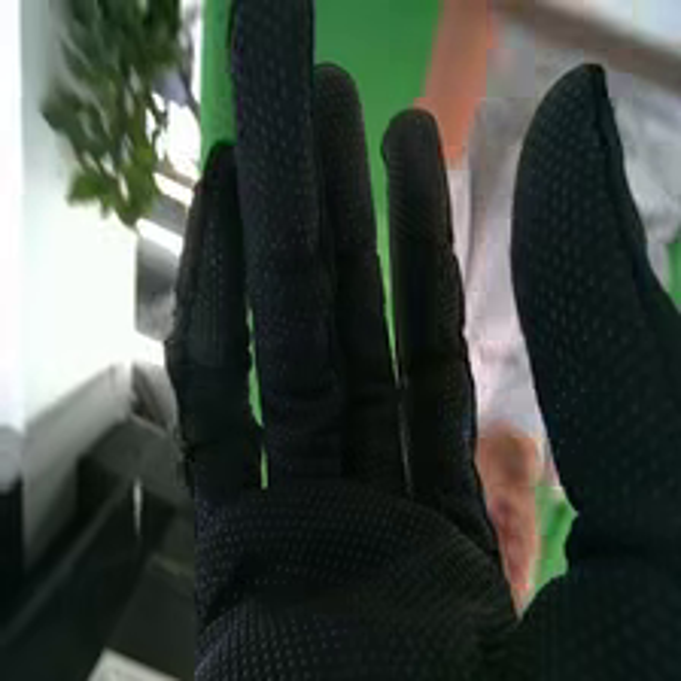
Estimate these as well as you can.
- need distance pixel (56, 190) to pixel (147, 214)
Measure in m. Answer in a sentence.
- The distance separating pixel (56, 190) and pixel (147, 214) is roughly 0.49 m.
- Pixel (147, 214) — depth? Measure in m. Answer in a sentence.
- Looking through the camera, pixel (147, 214) is about 2.38 m away.
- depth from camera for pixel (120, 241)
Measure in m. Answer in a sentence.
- The camera is separated from pixel (120, 241) by 2.58 m.
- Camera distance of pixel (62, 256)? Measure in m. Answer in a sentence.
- Pixel (62, 256) sits 2.17 m from the camera.
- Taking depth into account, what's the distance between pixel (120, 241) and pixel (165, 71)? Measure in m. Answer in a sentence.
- Pixel (120, 241) and pixel (165, 71) are 0.86 m apart.
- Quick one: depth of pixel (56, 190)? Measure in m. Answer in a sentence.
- From the viewpoint of this photo, pixel (56, 190) is 2.06 m away.
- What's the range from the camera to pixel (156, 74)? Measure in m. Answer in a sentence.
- From the viewpoint of this photo, pixel (156, 74) is 2.20 m away.
